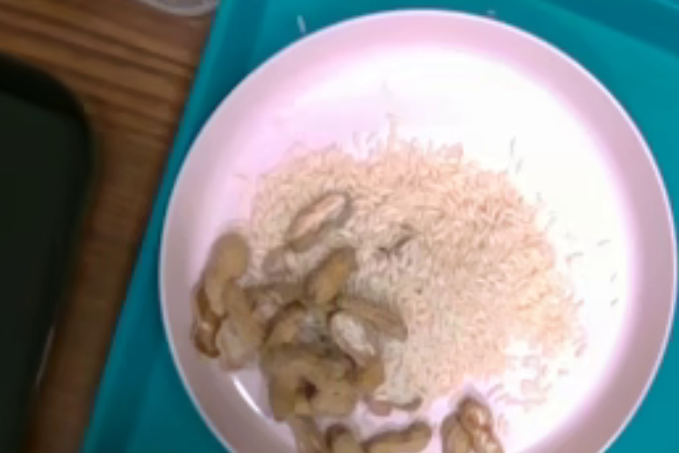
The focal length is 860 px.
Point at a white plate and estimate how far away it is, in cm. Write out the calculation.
Pixel: (425, 75)
Endpoints: (237, 88), (600, 452)
Size in the image = sqrt((600 - 237)^2 + (452 - 88)^2) = 514 px
Real size ≈ 18.7 cm
Distance from the camera = focal length * real size / size in the image = 860 * 18.7 / 514 = 31.3 cm
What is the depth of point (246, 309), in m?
0.304
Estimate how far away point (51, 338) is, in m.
0.306
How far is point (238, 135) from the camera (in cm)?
29.9
